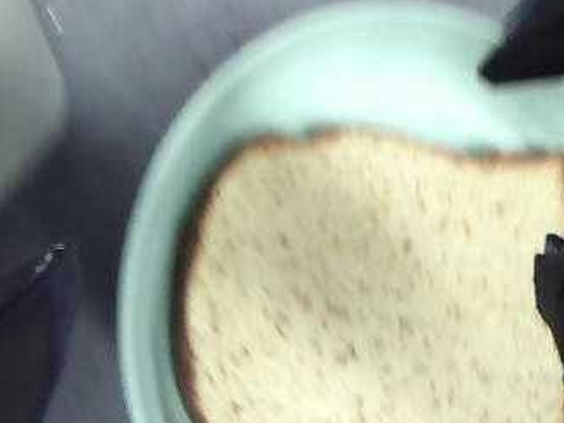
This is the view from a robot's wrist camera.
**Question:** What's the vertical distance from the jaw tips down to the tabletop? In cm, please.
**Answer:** about 26.3cm

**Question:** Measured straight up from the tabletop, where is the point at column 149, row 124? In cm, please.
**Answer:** about 0.0cm

